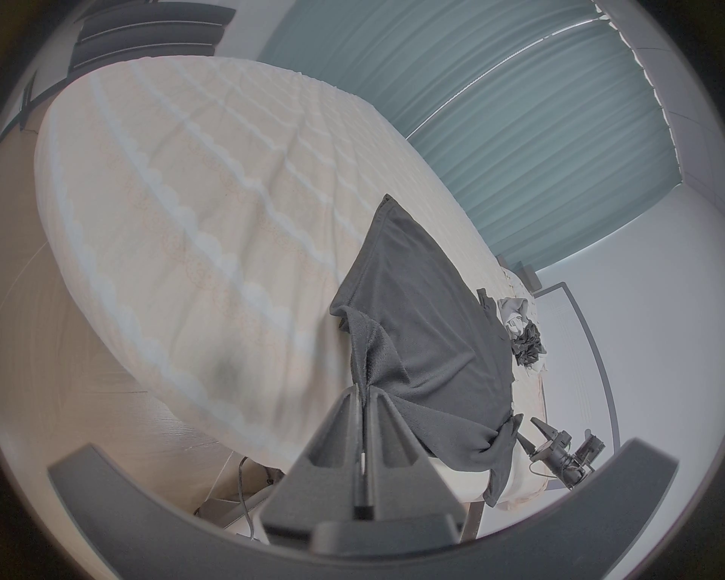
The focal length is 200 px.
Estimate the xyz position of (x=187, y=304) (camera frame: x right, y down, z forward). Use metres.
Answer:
(-0.107, 0.008, 0.096)

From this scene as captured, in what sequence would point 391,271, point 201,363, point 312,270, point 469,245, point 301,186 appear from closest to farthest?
point 201,363, point 312,270, point 301,186, point 391,271, point 469,245

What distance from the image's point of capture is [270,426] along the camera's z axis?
0.346 ft

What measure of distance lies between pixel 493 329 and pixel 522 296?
1.029 meters

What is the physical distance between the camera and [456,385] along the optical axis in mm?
235

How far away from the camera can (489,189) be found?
1.313m

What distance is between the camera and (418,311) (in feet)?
0.769

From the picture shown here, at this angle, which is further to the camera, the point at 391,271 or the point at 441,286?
the point at 441,286

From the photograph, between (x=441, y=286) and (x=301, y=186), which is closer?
(x=301, y=186)

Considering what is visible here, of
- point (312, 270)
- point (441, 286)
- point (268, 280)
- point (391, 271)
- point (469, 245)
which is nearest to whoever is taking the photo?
point (268, 280)

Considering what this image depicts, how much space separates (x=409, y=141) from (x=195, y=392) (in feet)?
5.869

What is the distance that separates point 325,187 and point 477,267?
0.611 m

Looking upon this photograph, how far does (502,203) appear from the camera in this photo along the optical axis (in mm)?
1347

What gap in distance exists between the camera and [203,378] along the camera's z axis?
9.1cm

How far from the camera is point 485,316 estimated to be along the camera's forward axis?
440 millimetres

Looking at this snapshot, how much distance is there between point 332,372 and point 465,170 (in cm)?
174.7

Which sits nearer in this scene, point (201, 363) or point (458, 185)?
point (201, 363)

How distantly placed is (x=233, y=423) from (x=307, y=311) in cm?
9.7

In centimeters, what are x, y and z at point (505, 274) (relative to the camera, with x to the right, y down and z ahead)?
(115.1, -12.8, 134.6)

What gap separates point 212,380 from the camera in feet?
0.306

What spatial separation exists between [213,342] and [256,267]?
63 mm

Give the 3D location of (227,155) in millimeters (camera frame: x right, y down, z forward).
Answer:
(-136, -138, 150)

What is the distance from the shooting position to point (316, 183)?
229mm
